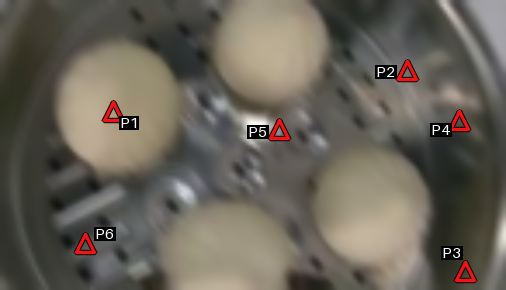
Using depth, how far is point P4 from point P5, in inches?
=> 4.3 inches
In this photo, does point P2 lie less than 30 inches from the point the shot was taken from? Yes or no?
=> Yes
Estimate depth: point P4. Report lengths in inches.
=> It's 10.7 inches away.
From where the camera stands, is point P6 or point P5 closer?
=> point P6
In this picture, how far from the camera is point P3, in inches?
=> 9.4 inches or so.
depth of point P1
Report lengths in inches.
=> 8.8 inches, roughly.
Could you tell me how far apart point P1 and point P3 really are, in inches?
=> About 8.2 inches apart.
